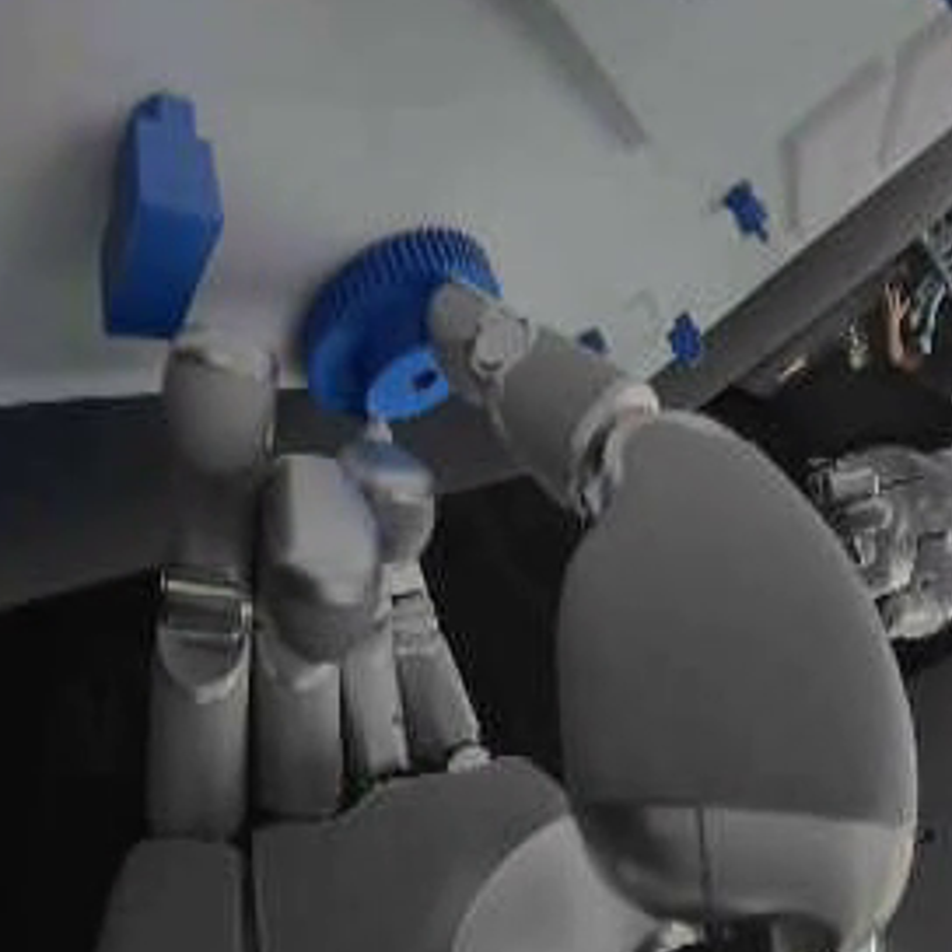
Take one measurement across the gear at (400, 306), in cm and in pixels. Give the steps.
Physical span ≈ 5.1 cm
Endpoints: (346, 415), (440, 227)
Span in the image = √((440 − 346)² + (415 − 227)²) = 210 px
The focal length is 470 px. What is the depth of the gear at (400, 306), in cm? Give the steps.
Distance from the camera = focal length × physical span / span in the image = 470 × 5.1 / 210 = 11.4 cm
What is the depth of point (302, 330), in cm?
12.0
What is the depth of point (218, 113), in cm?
6.1
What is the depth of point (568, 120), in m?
0.101
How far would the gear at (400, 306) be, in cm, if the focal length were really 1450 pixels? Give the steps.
Distance from the camera = focal length × physical span / span in the image = 1450 × 5.1 / 210 = 35.2 cm
